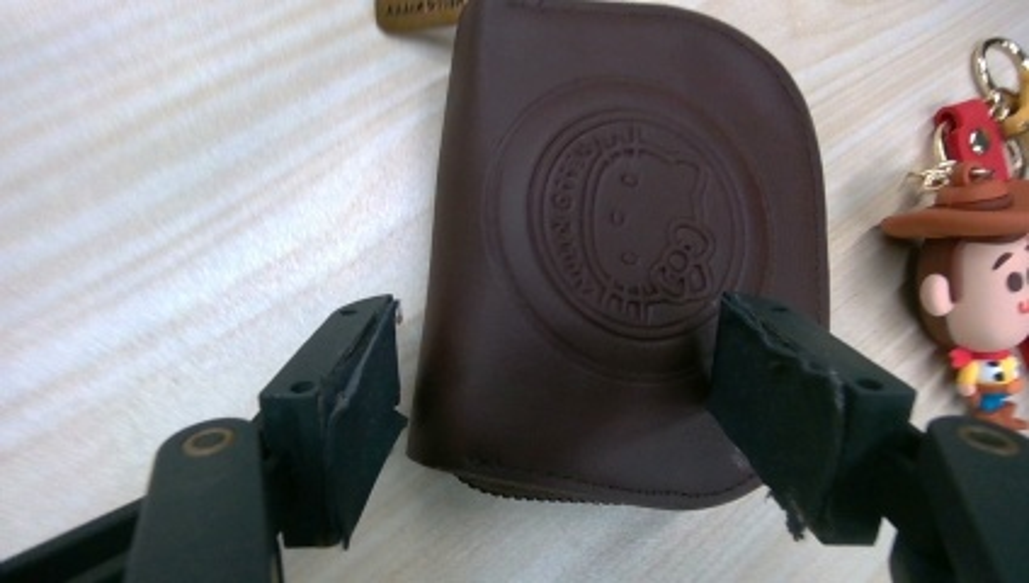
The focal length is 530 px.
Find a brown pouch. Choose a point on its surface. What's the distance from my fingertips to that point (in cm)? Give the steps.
Where the fingertips would meet: pixel (559, 326), depth ~ 11.4 cm
Brown pouch: pixel (620, 268), depth ~ 10.5 cm
Forward = object depth - fingertip depth = 10.5 - 11.4 = -0.9 cm
Right of the fingertips ~ 1.1 cm
Down from the fingertips ~ -1.2 cm
Straight-line distance = sqrt(forward**2 + right**2 + down**2) = sqrt((-0.9)**2 + 1.1**2 + (-1.2)**2) = 1.9 cm
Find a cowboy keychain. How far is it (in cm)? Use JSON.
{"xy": [976, 292], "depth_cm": 13.4}
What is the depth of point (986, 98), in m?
0.160
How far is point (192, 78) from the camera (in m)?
0.119
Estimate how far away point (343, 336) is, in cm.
7.9
